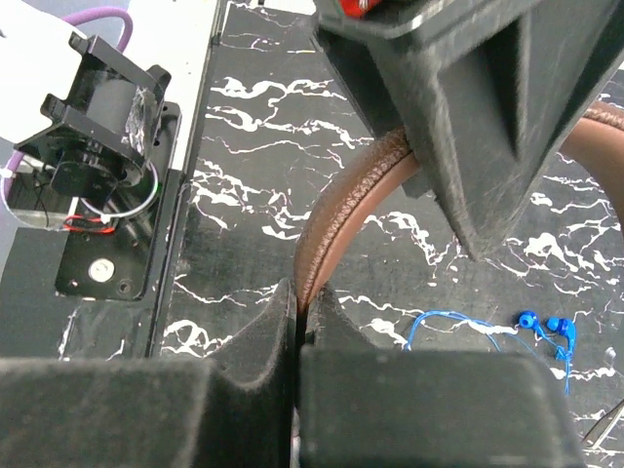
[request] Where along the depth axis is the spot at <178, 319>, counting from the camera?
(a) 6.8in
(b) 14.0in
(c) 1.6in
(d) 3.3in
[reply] b
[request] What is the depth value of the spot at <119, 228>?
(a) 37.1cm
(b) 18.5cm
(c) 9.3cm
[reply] a
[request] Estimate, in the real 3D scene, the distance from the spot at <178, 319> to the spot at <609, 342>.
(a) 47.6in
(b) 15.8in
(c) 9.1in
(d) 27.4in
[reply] b
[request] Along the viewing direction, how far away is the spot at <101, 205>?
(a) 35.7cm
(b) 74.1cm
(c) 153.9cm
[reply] a
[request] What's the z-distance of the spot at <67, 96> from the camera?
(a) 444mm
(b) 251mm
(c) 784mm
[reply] b
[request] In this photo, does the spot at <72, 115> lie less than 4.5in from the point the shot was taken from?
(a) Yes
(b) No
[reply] b
